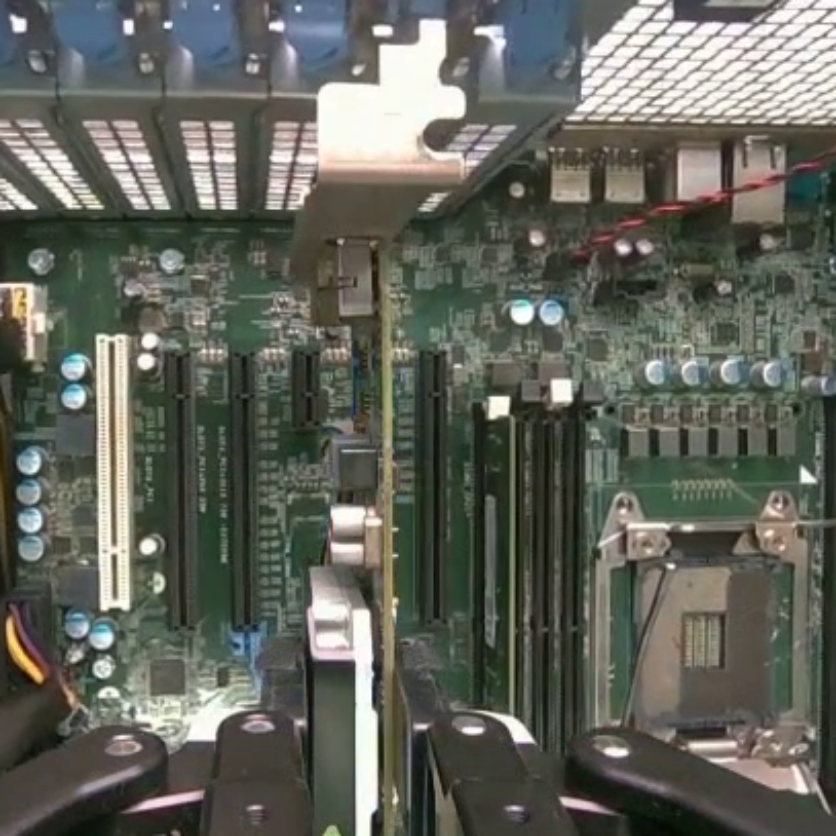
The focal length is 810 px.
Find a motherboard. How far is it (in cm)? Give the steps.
Pixel: (615, 407)
Edge pixels: (16, 446), (826, 457)
Span in pixels = sqrt((826 - 16)^2 + (457 - 446)^2) = 810 px
Real span: about 27.4 cm
Distance from the camera = focal length * real span / span in pixels = 810 * 27.4 / 810 = 27.4 cm
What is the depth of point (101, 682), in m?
0.263
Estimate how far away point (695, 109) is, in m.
0.222
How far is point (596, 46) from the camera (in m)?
0.181
